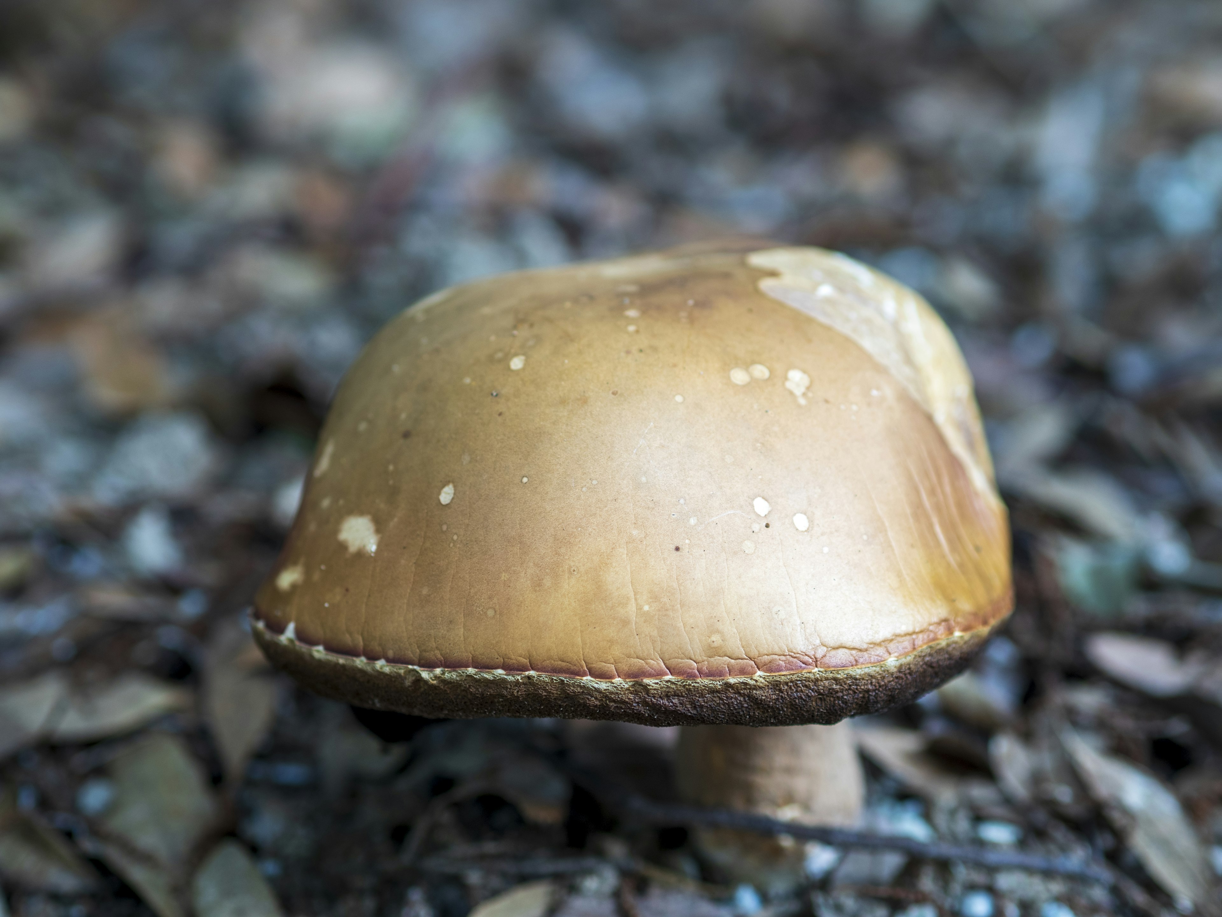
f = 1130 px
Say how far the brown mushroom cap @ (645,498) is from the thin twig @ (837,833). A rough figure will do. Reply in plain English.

Measured in 3D, the distance from the brown mushroom cap @ (645,498) to the thin twig @ (837,833) is 6 cm.

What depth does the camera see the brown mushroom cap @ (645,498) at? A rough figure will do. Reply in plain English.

From the viewpoint of this photo, the brown mushroom cap @ (645,498) is 13 cm away.

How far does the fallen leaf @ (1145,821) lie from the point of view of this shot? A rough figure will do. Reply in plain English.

The fallen leaf @ (1145,821) lies at roughly 17 cm from the camera.

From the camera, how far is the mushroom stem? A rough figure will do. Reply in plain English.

The mushroom stem appears at a camera distance of 16 cm.

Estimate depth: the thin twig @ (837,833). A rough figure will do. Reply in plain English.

In camera coordinates, the thin twig @ (837,833) has a depth of 16 cm.

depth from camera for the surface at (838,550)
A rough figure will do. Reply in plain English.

Measured from the camera, the surface at (838,550) is 13 cm away.

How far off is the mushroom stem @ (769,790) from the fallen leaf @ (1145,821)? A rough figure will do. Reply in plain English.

In the real scene, the fallen leaf @ (1145,821) and the mushroom stem @ (769,790) are separated by 6 cm, point to point.

